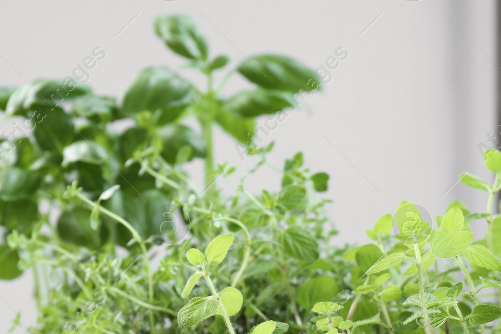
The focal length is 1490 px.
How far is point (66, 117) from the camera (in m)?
0.776
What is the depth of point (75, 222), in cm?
74.6
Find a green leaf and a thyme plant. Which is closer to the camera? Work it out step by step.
Green leaf: at (43, 95), depth: about 76.9 cm
Thyme plant: at (149, 298), depth: about 67.8 cm
Comparison: 67.8 < 76.9
Closer: thyme plant
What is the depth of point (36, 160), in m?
0.795
